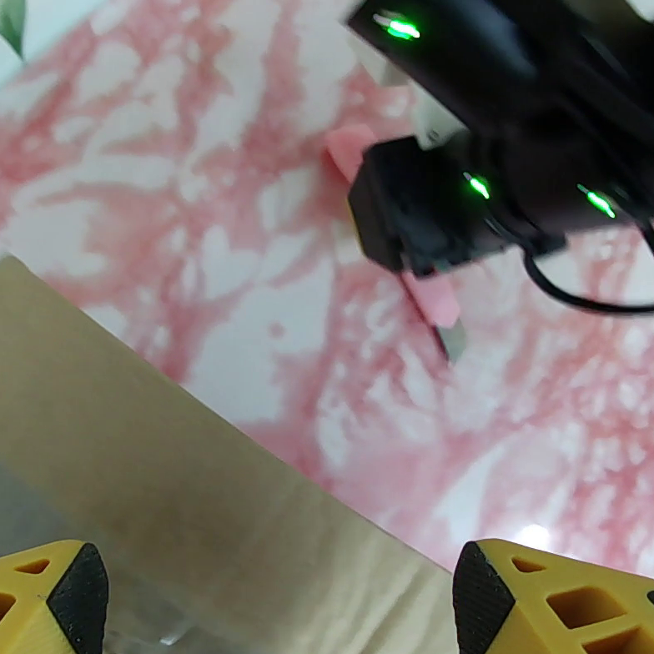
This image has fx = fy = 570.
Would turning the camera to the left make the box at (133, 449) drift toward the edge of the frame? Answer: no
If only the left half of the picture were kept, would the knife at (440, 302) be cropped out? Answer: yes
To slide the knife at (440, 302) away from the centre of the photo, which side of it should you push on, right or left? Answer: left
